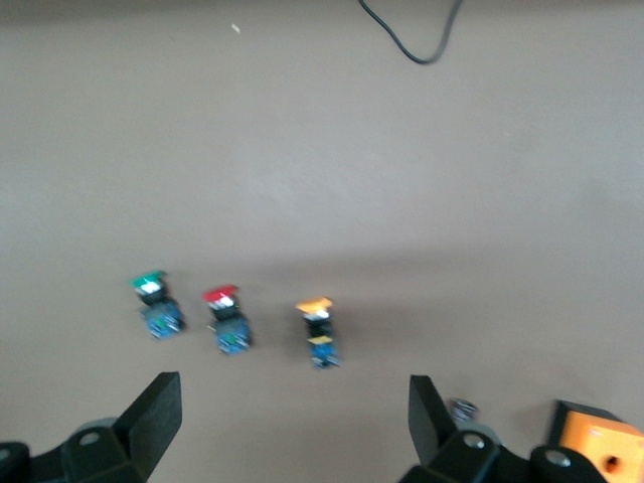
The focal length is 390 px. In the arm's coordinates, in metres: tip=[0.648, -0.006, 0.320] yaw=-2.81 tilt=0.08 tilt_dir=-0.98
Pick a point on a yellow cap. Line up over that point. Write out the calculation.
Yellow cap: at (318, 304)
Where the gripper would land: (318, 280)
Error right in the picture ≈ 0.000 m
Error up in the picture ≈ -0.025 m
Picture right, in the arm's axes = (cos(yaw), sin(yaw)) = (cos(-2.81), sin(-2.81)) = (-0.946, -0.326)
Picture up, in the arm's axes = (-sin(yaw), cos(yaw)) = (0.326, -0.946)
Move = error right × picture right + error up × picture up = 0.000 × (-0.946, -0.326) + (-0.025) × (0.326, -0.946) = (-0.008, 0.024) m
Target = tip + move = (0.648, -0.006) + (-0.008, 0.024) = (0.640, 0.018) m
Length of the move = √((-0.008)² + 0.024²) = 0.025 m
Lined up already (within 0.02 m)? 0.025 ≥ 0.02, so no
